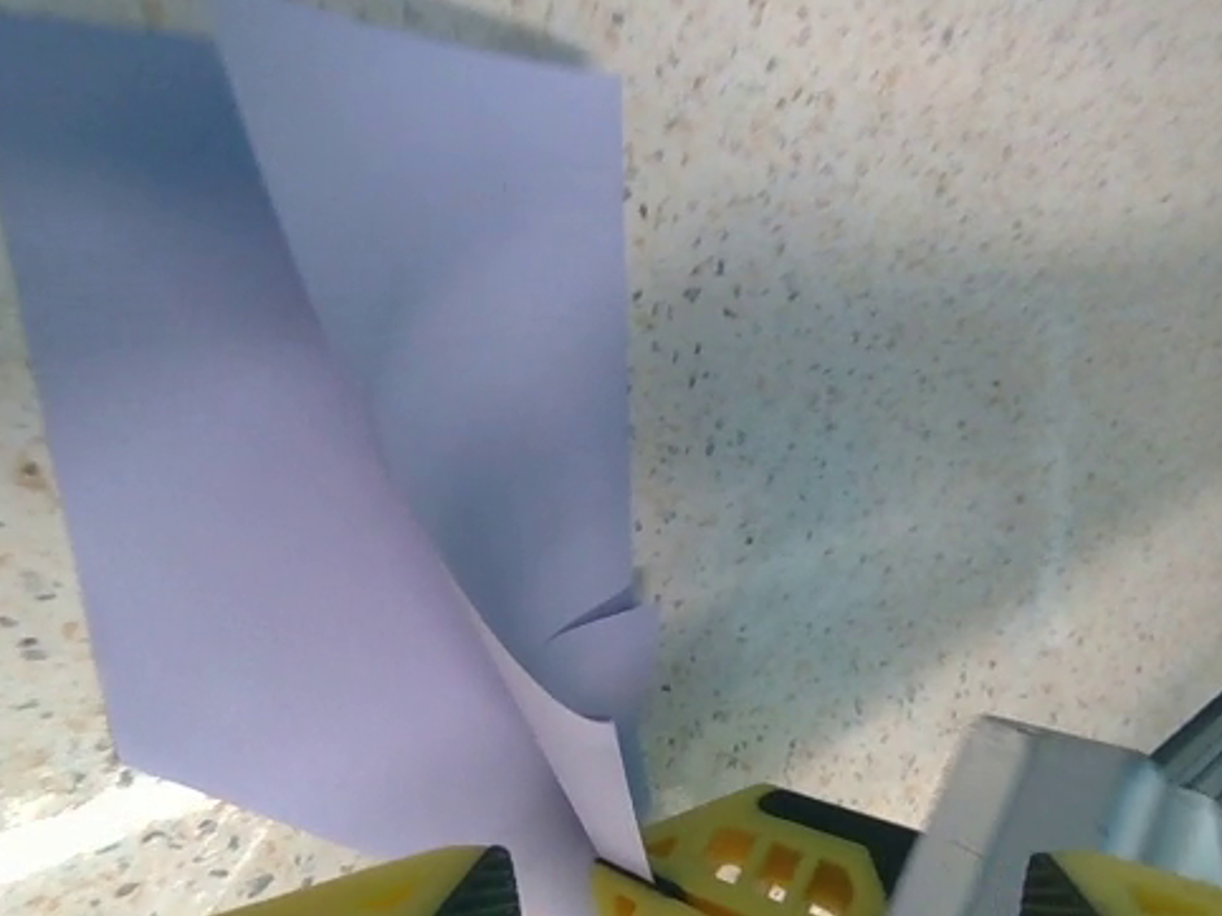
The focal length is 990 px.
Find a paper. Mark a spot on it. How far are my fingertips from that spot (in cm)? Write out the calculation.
Where the fingertips would meet: pixel (767, 897), depth ≈ 9.3 cm
Paper: pixel (289, 471), depth ≈ 16.0 cm
Ahead = object depth - fingertip depth = 16.0 - 9.3 = 6.7 cm
Right of the fingertips ≈ -7.7 cm
Down from the fingertips ≈ -4.5 cm
Total distance = √(ahead² + right² + down²) = √(6.7² + (-7.7)² + (-4.5)²) = 11.2 cm
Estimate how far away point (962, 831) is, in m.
0.122
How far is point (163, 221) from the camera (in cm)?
14.0
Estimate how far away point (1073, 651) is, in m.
0.383
